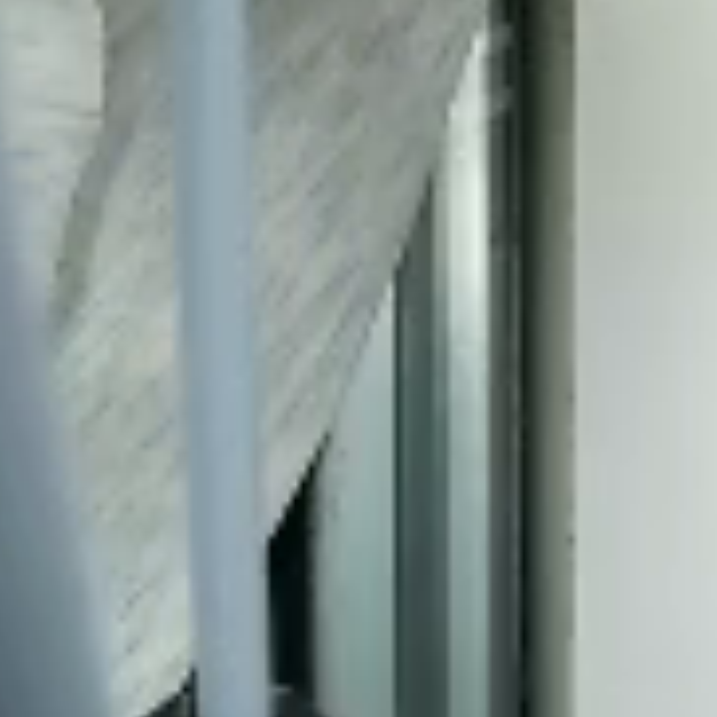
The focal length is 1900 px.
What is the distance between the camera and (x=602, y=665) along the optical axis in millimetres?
320

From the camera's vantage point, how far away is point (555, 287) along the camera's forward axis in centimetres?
31.9

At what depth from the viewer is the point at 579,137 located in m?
0.321

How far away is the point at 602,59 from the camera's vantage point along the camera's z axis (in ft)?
1.060

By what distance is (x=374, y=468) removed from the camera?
1.005 feet

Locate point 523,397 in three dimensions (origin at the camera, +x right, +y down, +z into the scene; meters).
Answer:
(0.027, 0.007, 0.317)

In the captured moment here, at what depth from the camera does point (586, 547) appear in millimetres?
320

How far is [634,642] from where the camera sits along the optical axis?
323mm

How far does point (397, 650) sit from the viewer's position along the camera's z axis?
0.307 metres

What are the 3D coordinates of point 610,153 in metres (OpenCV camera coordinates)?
(0.042, -0.034, 0.323)

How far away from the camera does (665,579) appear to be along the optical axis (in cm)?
32.5

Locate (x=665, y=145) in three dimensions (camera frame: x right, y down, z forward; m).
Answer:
(0.051, -0.036, 0.327)

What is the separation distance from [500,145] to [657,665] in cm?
9.2
